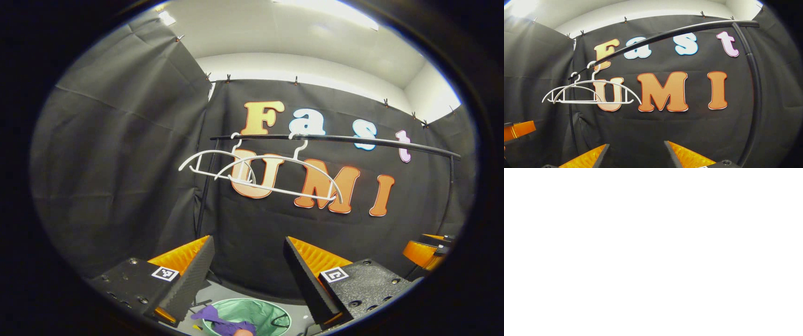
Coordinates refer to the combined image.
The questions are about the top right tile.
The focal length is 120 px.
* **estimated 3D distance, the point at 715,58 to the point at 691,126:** 61 cm
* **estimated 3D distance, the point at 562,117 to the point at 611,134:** 60 cm
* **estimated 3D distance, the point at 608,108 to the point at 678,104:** 60 cm
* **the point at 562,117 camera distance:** 91 cm
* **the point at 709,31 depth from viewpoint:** 84 cm
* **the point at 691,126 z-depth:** 77 cm
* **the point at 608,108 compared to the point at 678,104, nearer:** The point at 678,104
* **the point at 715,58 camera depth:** 80 cm
